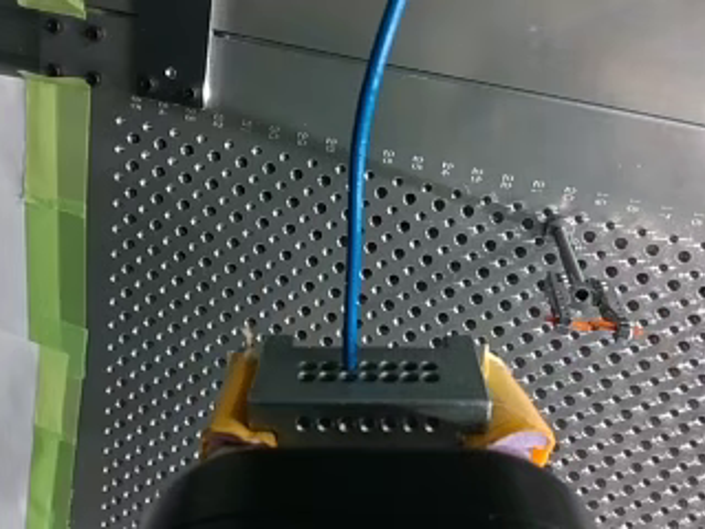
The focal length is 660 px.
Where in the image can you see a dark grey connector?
(369, 389)

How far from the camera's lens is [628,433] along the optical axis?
18.58 inches

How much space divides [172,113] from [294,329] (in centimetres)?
17.6

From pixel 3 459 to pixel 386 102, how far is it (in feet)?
1.534

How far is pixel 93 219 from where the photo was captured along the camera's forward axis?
0.501 meters

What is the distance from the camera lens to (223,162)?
0.467 meters

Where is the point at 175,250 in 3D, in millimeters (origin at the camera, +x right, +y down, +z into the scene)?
(-132, -11, 496)

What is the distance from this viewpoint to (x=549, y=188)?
430mm

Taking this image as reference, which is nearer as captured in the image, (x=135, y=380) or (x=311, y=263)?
(x=311, y=263)

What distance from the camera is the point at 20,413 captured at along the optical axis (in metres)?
0.576

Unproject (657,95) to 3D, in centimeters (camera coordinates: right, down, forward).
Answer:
(18.3, -10.1, 40.1)

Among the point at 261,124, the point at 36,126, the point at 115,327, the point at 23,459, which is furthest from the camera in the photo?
the point at 23,459

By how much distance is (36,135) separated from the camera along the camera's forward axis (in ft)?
1.600

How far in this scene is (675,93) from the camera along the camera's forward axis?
399 millimetres

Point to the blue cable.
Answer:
(355, 199)

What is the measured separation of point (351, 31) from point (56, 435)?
1.371ft

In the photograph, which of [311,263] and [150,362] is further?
[150,362]

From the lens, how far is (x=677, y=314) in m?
0.439

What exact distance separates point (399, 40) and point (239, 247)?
0.598ft
